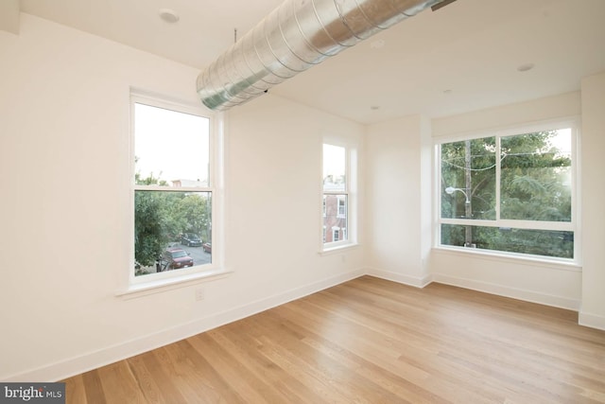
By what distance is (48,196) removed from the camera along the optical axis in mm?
2008

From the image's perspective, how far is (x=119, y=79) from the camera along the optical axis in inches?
90.0

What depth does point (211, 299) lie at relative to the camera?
9.37 ft

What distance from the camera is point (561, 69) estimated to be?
108 inches

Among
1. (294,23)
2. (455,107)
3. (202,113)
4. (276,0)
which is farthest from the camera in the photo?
(455,107)

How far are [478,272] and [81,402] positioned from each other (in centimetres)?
472

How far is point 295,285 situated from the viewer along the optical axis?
145 inches

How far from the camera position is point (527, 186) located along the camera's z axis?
3.72 meters

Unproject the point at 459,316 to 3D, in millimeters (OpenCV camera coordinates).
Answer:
(1847, 1342, 3133)

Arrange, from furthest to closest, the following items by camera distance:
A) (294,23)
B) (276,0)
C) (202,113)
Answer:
(202,113) → (276,0) → (294,23)

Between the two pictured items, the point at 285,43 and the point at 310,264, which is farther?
the point at 310,264

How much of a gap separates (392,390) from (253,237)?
2015 mm

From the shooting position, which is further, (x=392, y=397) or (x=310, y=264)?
(x=310, y=264)

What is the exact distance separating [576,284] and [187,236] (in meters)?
4.68

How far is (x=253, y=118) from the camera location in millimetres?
3186

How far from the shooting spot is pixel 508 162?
3.87 metres

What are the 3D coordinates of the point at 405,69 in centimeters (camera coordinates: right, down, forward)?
(105, -136, 274)

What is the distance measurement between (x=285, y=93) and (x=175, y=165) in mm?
1603

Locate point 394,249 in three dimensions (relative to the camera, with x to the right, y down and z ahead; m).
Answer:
(1.56, 0.80, 4.51)

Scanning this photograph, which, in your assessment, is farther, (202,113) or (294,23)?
(202,113)

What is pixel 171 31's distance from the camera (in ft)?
7.04

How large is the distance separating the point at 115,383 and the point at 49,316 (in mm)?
710

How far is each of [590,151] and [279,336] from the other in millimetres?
3901
